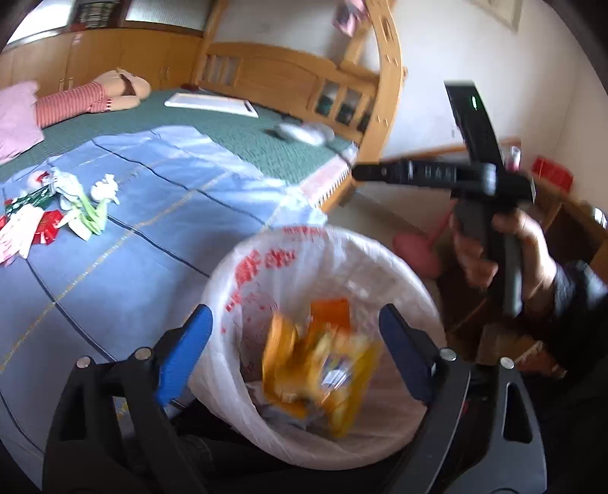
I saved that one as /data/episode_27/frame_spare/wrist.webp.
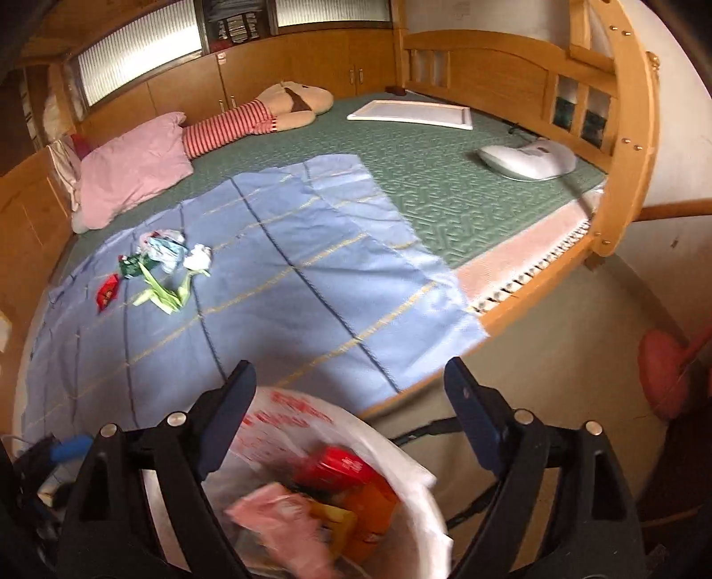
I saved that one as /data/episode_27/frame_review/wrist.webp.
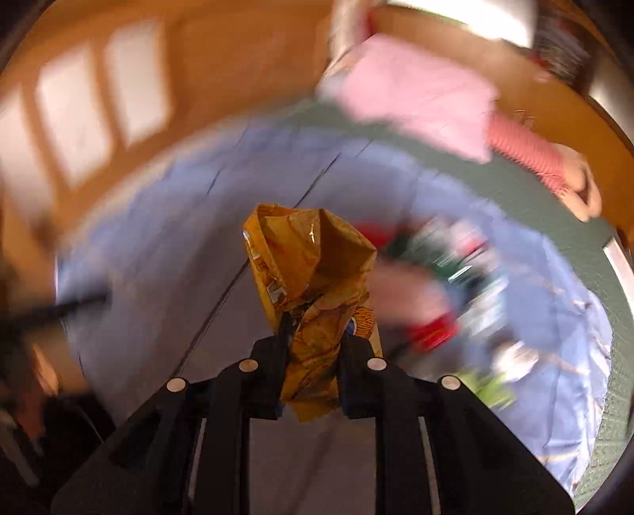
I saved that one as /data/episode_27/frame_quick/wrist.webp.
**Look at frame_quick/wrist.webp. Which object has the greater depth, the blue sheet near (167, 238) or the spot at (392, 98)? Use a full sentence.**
Measured from the camera, the farther of the blue sheet near (167, 238) and the spot at (392, 98) is the spot at (392, 98).

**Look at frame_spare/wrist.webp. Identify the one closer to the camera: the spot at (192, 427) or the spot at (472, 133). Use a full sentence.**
Out of the spot at (192, 427) and the spot at (472, 133), closest to the camera is the spot at (472, 133).

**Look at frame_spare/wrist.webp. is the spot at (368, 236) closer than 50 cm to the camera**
No

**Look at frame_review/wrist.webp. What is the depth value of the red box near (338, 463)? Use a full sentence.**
Measured from the camera, the red box near (338, 463) is 23.6 cm away.

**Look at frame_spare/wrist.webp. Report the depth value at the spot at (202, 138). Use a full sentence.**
The z-distance from the camera to the spot at (202, 138) is 61.8 cm.

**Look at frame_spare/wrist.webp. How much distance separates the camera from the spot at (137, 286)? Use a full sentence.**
The z-distance from the camera to the spot at (137, 286) is 23.3 cm.

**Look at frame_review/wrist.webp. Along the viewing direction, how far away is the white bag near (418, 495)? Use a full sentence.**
The depth of the white bag near (418, 495) is 13.8 cm.

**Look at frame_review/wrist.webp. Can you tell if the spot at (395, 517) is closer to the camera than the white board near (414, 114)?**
Yes

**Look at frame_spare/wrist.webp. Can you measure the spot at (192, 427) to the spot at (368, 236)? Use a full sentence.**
Measured point to point, the spot at (192, 427) and the spot at (368, 236) are 123.4 cm apart.

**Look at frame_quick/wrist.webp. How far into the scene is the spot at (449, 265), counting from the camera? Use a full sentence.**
The range from the camera to the spot at (449, 265) is 26.7 cm.

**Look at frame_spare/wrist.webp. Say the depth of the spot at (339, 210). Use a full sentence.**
From the look of it, the spot at (339, 210) is 136.6 cm from the camera.

